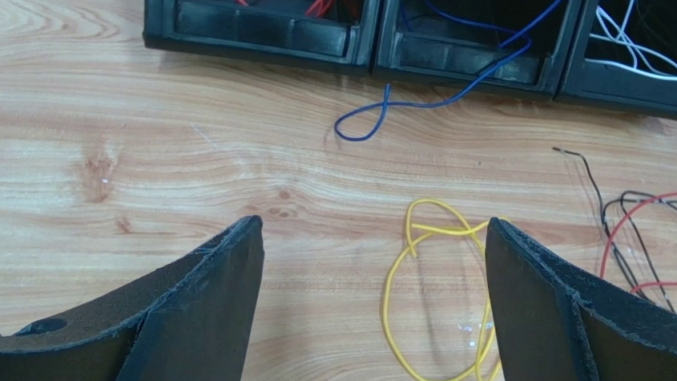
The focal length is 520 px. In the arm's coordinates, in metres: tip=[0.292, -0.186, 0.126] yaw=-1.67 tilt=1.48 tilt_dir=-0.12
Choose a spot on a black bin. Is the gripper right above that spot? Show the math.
Black bin: at (199, 22)
Spot straight below the gripper: (306, 345)
Gap right in the picture ≈ -0.077 m
Gap up in the picture ≈ 0.146 m
Picture right, in the arm's axes = (cos(yaw), sin(yaw)) = (cos(-1.67), sin(-1.67)) = (-0.099, -0.995)
Picture up, in the arm's axes = (-sin(yaw), cos(yaw)) = (0.995, -0.099)
Move = gap right × picture right + gap up × picture up = -0.077 × (-0.099, -0.995) + 0.146 × (0.995, -0.099) = (0.153, 0.062) m
Goal = tip + move = (0.292, -0.186) + (0.153, 0.062) = (0.445, -0.124) m
Distance to move = √(0.153² + 0.062²) = 0.165 m
Lined up (within 0.02 m)? 0.165 ≥ 0.02, so no
